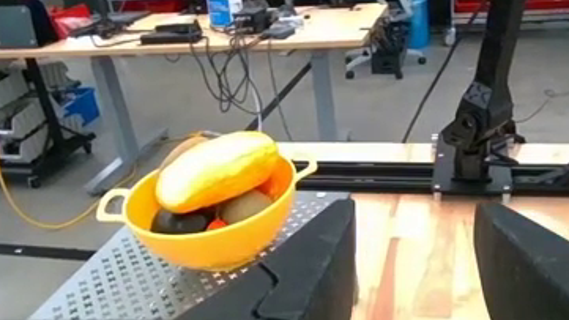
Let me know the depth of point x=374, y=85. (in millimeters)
3743
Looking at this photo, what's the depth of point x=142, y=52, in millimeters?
2352
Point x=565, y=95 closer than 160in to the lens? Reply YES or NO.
YES
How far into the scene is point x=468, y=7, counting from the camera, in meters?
4.327
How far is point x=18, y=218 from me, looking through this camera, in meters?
2.810
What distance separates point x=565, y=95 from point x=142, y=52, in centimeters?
257.4
